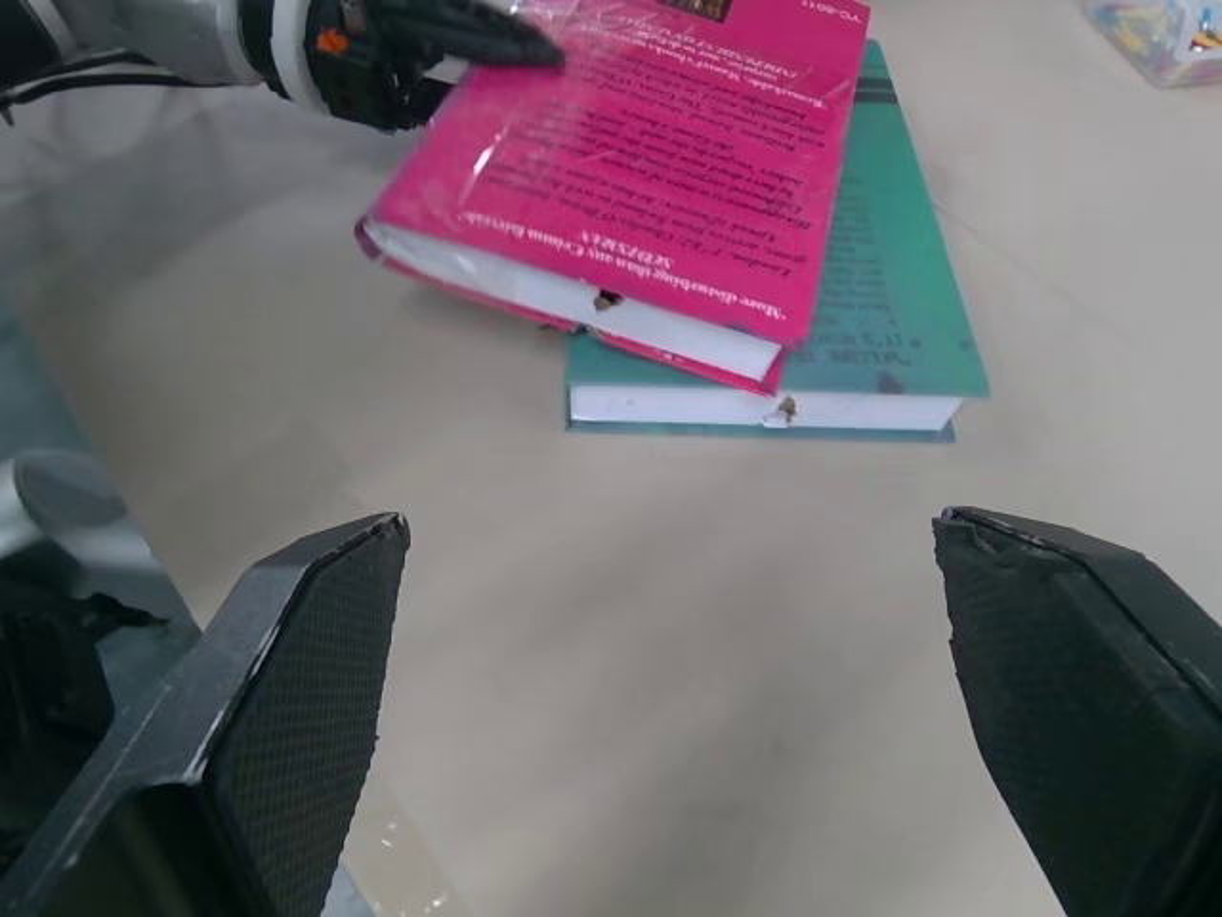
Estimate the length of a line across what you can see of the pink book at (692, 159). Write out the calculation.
Real span ≈ 15.6 cm
Endpoints: (462, 83), (832, 206)
Span in the image = sqrt((832 - 462)^2 + (206 - 83)^2) = 390 px
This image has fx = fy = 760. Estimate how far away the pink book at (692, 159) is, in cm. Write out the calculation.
Distance = focal length * real span / span in the image = 760 * 15.6 / 390 = 30.4 cm
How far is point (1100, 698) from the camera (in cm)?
6.6
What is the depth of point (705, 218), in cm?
27.7
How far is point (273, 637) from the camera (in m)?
0.065
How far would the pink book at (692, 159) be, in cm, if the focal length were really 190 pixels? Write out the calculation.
Distance = focal length * real span / span in the image = 190 * 15.6 / 390 = 7.6 cm
